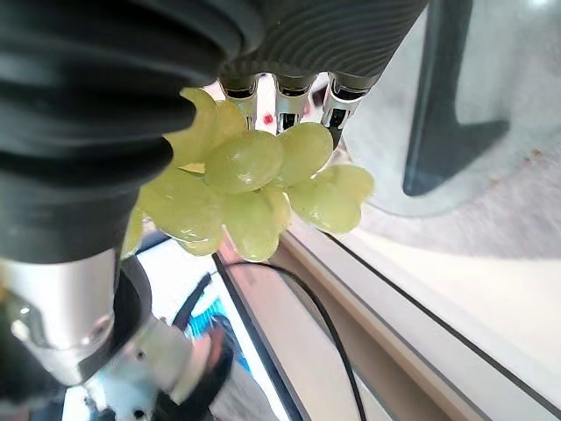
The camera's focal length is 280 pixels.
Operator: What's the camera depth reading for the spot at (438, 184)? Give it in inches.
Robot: The z-distance from the camera to the spot at (438, 184) is 24.7 inches.
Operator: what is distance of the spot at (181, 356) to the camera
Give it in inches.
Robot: The distance from the camera to the spot at (181, 356) is 5.8 inches.
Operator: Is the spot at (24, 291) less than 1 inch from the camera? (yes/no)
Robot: no
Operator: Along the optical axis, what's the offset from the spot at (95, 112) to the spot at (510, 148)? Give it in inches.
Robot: Measured from the camera, the spot at (510, 148) sits behind the spot at (95, 112) by 16.4 inches.
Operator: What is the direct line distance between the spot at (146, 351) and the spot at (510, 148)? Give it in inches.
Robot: The spot at (510, 148) lies at a distance from the spot at (146, 351) of about 23.5 inches.
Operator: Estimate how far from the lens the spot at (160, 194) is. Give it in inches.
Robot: From the lens, the spot at (160, 194) is about 3.9 inches away.
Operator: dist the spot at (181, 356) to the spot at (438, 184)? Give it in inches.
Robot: A straight line from the spot at (181, 356) to the spot at (438, 184) would be 26.1 inches long.
